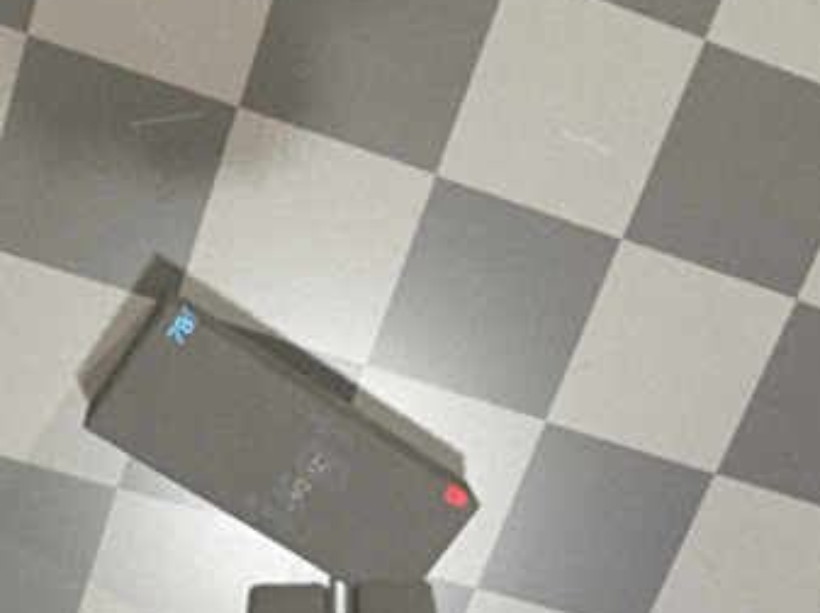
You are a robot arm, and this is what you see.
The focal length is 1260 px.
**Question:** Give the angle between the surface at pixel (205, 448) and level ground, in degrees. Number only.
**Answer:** 0

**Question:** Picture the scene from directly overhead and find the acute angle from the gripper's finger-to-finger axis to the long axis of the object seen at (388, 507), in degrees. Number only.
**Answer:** 37

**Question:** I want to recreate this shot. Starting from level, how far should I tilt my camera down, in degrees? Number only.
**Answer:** 73

